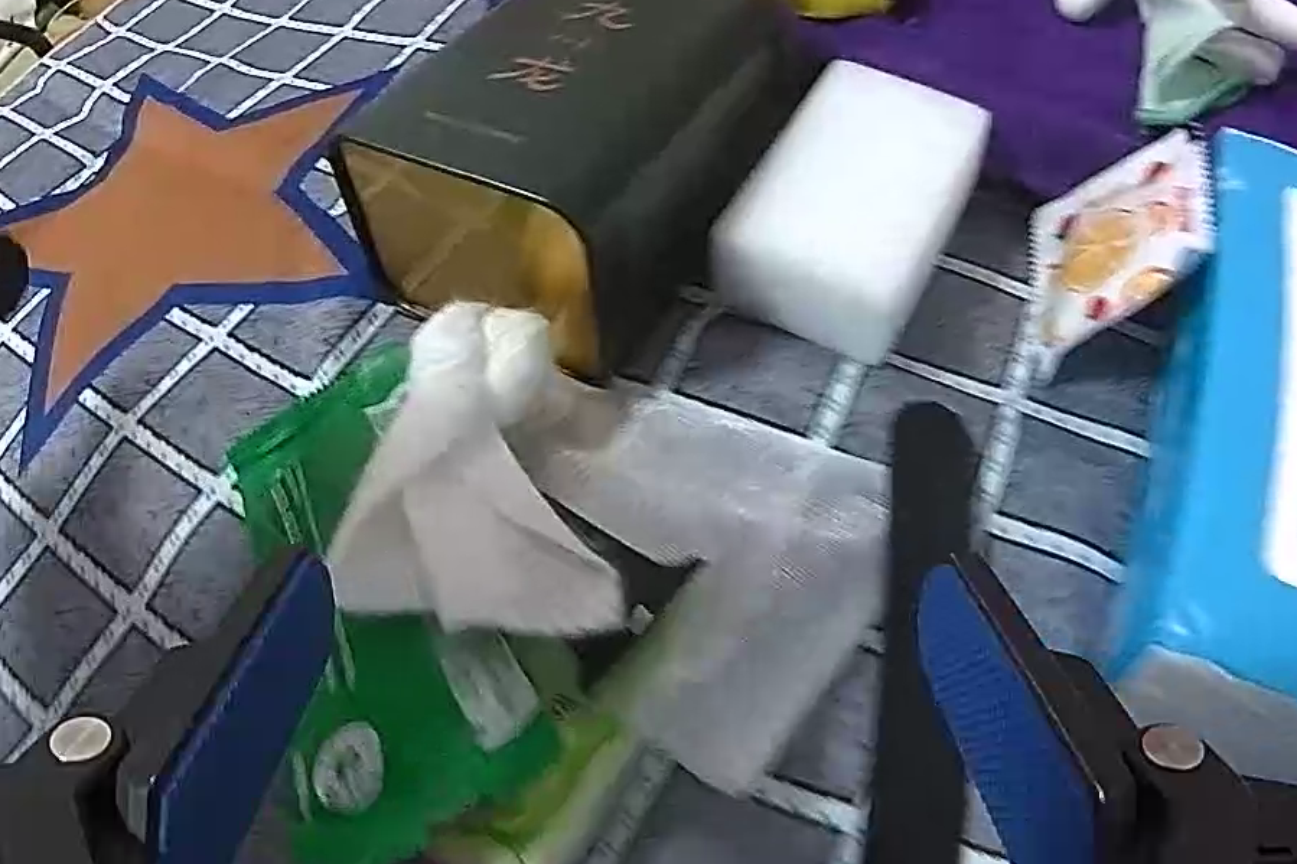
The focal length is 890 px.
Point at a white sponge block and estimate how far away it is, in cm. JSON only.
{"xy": [847, 196], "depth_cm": 22.1}
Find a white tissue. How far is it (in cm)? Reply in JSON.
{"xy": [463, 498], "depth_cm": 16.7}
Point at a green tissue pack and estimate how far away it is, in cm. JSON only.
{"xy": [436, 729], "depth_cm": 13.5}
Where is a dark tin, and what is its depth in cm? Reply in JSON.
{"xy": [582, 123], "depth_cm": 20.1}
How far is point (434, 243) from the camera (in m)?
0.219
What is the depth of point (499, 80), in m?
0.215
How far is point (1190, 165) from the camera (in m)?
0.201
